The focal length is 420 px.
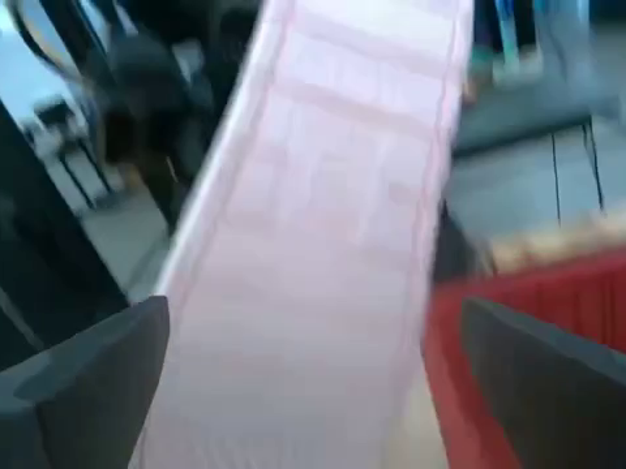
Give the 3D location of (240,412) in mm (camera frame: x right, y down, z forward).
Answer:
(-19, 46, 108)

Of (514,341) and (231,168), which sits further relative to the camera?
(231,168)

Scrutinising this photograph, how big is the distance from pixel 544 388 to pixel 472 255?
599 mm

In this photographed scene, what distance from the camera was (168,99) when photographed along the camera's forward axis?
0.230 metres

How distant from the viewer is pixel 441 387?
36.2 centimetres

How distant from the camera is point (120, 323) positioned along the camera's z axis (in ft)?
0.272

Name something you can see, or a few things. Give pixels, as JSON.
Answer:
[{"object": "pink slide", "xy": [322, 235]}]

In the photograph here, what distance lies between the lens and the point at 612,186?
7.324 ft

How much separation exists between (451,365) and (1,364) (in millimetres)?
2246

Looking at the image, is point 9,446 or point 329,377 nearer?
point 9,446

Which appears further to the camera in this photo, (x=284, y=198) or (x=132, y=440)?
(x=284, y=198)

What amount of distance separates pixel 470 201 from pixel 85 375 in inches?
98.98

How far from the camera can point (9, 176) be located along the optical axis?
1.947 metres

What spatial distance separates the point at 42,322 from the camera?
83.42 inches

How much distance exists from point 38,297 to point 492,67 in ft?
7.482

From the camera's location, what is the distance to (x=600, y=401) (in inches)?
2.77

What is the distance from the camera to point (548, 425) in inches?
3.21

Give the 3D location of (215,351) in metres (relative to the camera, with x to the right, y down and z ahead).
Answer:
(-0.026, 0.031, 0.109)
